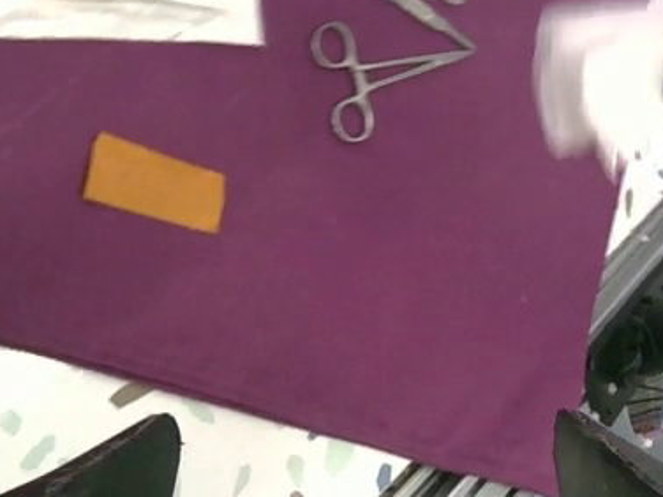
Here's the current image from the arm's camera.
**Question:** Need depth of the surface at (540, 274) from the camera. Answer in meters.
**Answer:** 0.468

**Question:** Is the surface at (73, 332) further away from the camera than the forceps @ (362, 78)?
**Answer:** no

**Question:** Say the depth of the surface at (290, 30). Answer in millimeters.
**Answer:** 325

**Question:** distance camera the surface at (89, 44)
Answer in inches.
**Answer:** 10.3

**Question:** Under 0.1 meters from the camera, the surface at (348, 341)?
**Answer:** no

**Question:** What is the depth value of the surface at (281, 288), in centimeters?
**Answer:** 31.5

